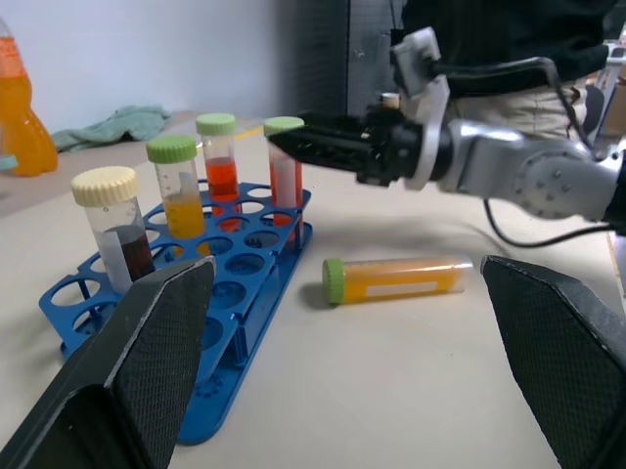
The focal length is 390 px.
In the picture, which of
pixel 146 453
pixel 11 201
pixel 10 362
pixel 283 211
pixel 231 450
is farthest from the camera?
pixel 11 201

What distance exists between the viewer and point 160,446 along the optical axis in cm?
6.7

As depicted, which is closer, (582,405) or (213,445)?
(582,405)

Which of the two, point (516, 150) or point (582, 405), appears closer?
point (582, 405)

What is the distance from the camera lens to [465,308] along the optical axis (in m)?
0.287

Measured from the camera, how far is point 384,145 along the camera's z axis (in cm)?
28.6

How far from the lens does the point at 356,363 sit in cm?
24.4

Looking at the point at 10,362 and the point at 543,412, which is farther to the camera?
the point at 10,362

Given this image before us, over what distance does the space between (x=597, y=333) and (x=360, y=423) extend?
0.170 meters

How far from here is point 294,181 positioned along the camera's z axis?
33.2 cm

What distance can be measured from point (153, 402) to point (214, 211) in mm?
297

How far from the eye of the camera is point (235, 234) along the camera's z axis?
0.301 m

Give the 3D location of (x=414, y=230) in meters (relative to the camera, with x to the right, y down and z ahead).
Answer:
(0.100, -0.007, 0.391)

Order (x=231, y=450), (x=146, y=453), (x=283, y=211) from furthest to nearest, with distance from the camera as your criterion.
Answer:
(x=283, y=211)
(x=231, y=450)
(x=146, y=453)

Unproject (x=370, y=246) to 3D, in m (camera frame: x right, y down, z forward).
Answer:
(0.052, 0.009, 0.365)

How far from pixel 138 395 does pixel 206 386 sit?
7.08 inches

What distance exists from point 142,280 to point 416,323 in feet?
0.755

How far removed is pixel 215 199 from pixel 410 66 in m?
0.201

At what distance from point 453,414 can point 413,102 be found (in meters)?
0.215

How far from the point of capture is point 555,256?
0.344 metres

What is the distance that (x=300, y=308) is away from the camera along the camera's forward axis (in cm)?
29.3

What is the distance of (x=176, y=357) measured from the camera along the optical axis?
0.075m

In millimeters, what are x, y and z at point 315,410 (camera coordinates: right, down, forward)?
(0, 97, 215)
